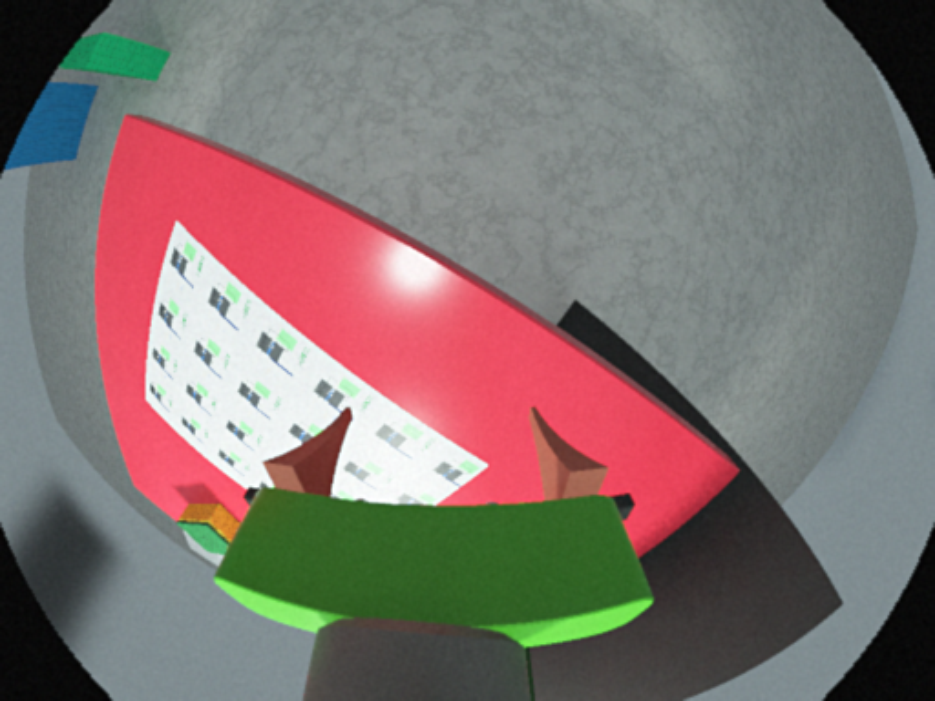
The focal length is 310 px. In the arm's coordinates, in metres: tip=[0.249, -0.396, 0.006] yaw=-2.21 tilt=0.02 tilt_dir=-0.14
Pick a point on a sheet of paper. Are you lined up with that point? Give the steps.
Sheet of paper: pixel (278, 391)
Going straight down, the gripper lands at: (446, 354)
Gap right in the image ≈ -0.123 m
Gap up in the image ≈ -0.029 m
Image right, in the arm's axes = (cos(yaw), sin(yaw)) = (cos(-2.21), sin(-2.21)) = (-0.597, -0.803)
Image up, in the arm's axes = (-sin(yaw), cos(yaw)) = (0.803, -0.597)
Move = gap right × image right + gap up × image up = -0.123 × (-0.597, -0.803) + (-0.029) × (0.803, -0.597) = (0.050, 0.116) m
New position = tip + move = (0.249, -0.396) + (0.050, 0.116) = (0.299, -0.280) m
Length of the move = √(0.050² + 0.116²) = 0.126 m
Lined up (within 0.02 m)? 0.126 ≥ 0.02, so no
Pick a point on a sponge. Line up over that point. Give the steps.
Sponge: pixel (212, 523)
Going straight down, the gripper lands at: (446, 354)
Gap right in the image ≈ -0.288 m
Gap up in the image ≈ -0.206 m
Image right, in the arm's axes = (cos(yaw), sin(yaw)) = (cos(-2.21), sin(-2.21)) = (-0.597, -0.803)
Image up, in the arm's axes = (-sin(yaw), cos(yaw)) = (0.803, -0.597)
Move = gap right × image right + gap up × image up = -0.288 × (-0.597, -0.803) + (-0.206) × (0.803, -0.597) = (0.007, 0.354) m
New position = tip + move = (0.249, -0.396) + (0.007, 0.354) = (0.256, -0.042) m
Length of the move = √(0.007² + 0.354²) = 0.354 m
Lined up to begin with (within 0.02 m)? 0.354 ≥ 0.02, so no
